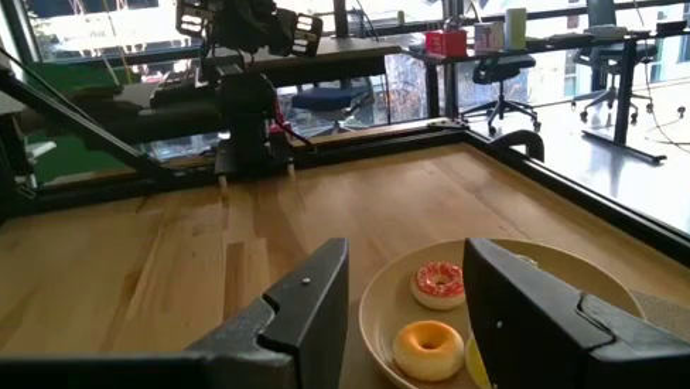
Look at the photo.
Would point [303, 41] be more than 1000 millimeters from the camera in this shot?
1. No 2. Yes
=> 1.
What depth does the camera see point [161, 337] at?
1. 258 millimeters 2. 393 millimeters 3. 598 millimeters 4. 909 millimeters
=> 2.
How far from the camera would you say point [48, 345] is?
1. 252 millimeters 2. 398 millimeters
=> 2.
